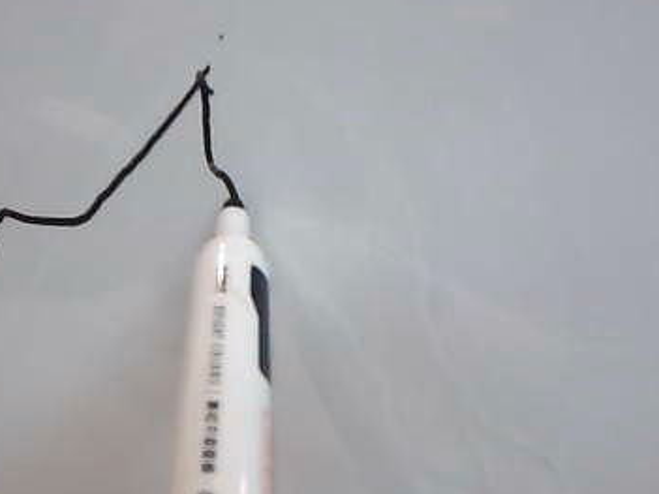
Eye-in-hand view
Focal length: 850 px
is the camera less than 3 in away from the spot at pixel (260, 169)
no
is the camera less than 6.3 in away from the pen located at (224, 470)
yes
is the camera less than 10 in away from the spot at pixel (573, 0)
yes
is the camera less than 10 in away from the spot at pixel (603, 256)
yes
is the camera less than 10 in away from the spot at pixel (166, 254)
yes
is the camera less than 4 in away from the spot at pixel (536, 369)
no
